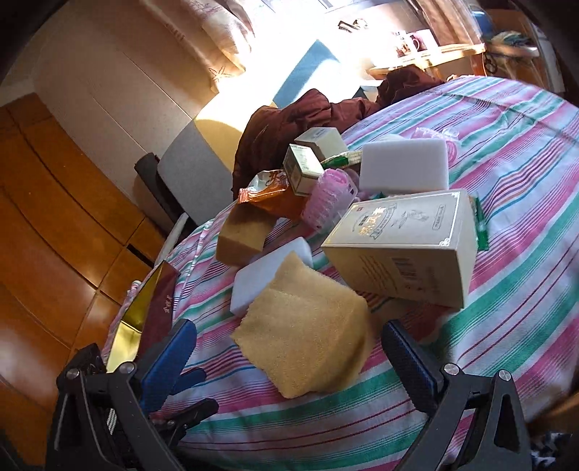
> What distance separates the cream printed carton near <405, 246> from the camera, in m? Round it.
approx. 0.10 metres
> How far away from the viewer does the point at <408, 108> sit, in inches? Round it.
approx. 13 inches
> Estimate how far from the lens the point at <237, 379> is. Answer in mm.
approx. 175 millimetres
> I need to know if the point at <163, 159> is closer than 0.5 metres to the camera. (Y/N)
N
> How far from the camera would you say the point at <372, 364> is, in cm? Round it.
approx. 12 centimetres
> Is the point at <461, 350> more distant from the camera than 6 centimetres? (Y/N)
Y
